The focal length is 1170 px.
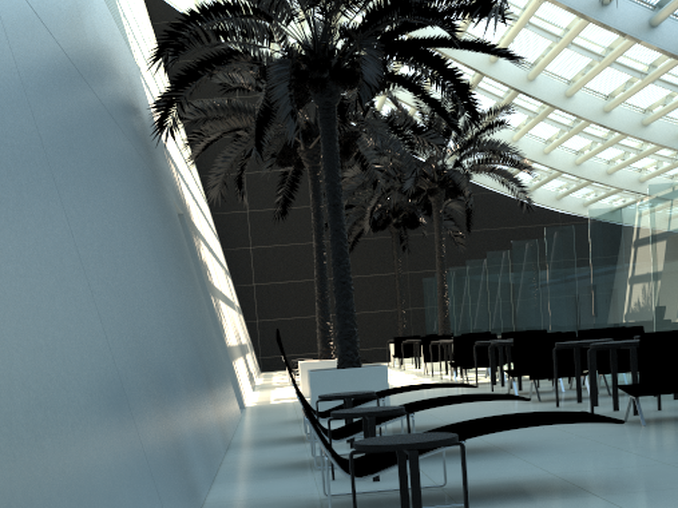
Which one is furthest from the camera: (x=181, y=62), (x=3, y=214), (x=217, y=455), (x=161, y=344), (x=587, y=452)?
(x=181, y=62)

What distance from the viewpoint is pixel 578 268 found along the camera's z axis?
20582 mm

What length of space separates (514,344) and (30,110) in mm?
11695

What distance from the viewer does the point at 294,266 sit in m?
40.1

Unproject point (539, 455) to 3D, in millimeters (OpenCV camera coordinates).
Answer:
(1610, 1600, 9225)

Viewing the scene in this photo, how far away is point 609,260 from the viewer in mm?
17916

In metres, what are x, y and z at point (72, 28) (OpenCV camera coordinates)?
(-2.15, -1.78, 9.91)

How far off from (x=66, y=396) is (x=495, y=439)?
700 centimetres

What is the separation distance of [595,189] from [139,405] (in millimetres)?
32403

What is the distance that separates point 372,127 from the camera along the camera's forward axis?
778 inches

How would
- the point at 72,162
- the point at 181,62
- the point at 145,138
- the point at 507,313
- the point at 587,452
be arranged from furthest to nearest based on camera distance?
the point at 181,62
the point at 507,313
the point at 145,138
the point at 587,452
the point at 72,162

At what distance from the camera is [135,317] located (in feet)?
24.7

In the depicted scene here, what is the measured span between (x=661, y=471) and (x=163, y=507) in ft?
11.8

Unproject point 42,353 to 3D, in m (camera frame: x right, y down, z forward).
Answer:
(-1.07, 0.36, 4.19)

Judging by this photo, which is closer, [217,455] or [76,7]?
[217,455]

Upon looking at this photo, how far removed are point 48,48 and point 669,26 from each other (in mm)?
16455

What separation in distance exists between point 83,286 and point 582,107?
23.6 m

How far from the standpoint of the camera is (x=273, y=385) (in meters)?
27.6

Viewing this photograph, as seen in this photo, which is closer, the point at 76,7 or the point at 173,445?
the point at 173,445

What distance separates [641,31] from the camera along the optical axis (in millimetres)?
21923

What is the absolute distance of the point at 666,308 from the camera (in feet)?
49.3

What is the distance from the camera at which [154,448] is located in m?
6.32
